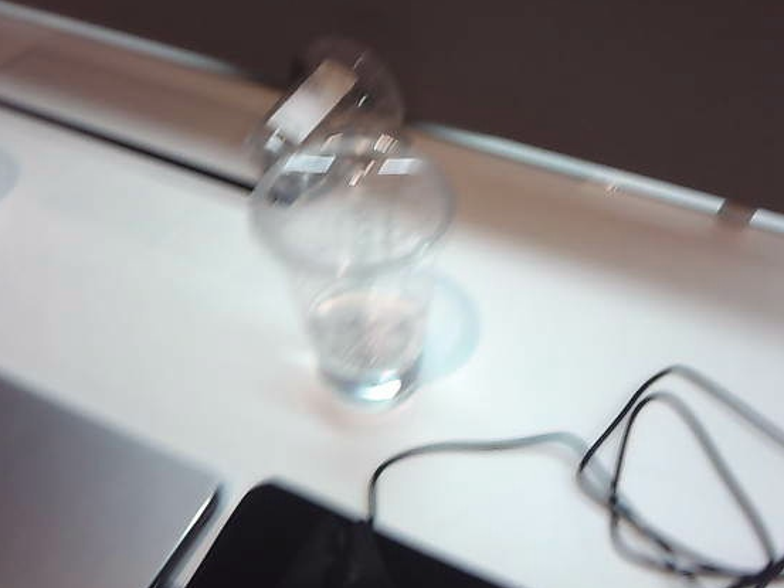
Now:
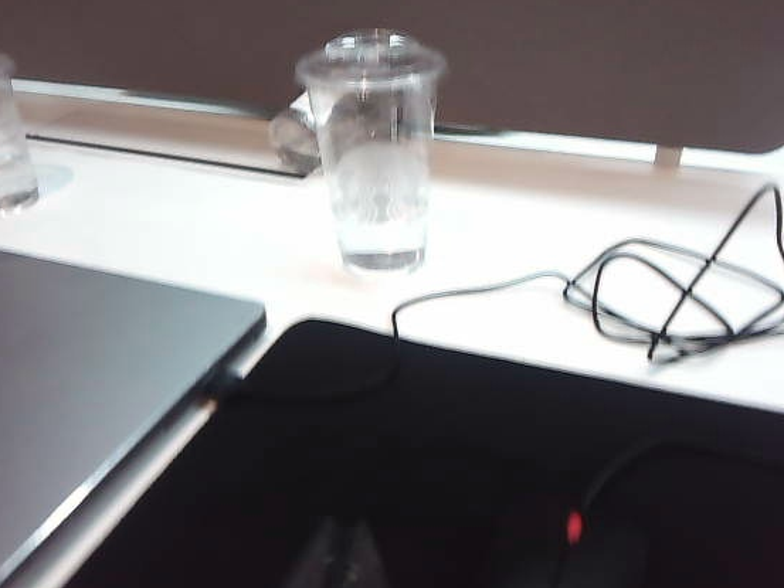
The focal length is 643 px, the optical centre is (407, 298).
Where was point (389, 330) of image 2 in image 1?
[363, 511]
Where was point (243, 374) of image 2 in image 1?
[182, 585]
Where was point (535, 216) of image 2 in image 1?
[561, 306]
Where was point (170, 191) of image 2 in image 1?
[131, 217]
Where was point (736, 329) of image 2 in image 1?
[779, 559]
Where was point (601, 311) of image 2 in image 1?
[621, 510]
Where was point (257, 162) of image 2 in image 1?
[232, 168]
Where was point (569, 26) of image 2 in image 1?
[639, 51]
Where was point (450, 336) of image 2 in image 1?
[435, 533]
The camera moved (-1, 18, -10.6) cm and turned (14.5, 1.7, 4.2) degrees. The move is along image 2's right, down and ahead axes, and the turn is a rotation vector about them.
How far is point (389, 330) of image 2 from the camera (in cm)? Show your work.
Same point in image 1: (363, 511)
Lens distortion: small
Corrected for the turn = (363, 511) rotated by (-14.5, -1.7, -4.2) degrees = (361, 717)
Parallax in y = 717 - 330 = 387 px
Pixels from centre = 717 - 298 = 419 px
Depth = (focal length × move down - pixels from centre × move ahead) / parallax = (643 × 18 - 419 × (-10.6)) / 387 = (11574 - (-4441.4)) / 387 = 16015.4 / 387 = 41.4 cm
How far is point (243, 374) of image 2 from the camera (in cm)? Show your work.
Same point in image 1: (182, 585)
Lens distortion: small
Corrected for the turn = (182, 585) rotated by (-14.5, -1.7, -4.2) degrees = (152, 837)
Parallax in y = 837 - 374 = 463 px
Pixels from centre = 837 - 298 = 539 px
Depth = (focal length × move down - pixels from centre × move ahead) / parallax = (643 × 18 - 539 × (-10.6)) / 463 = (11574 - (-5713.4)) / 463 = 17287.4 / 463 = 37.3 cm
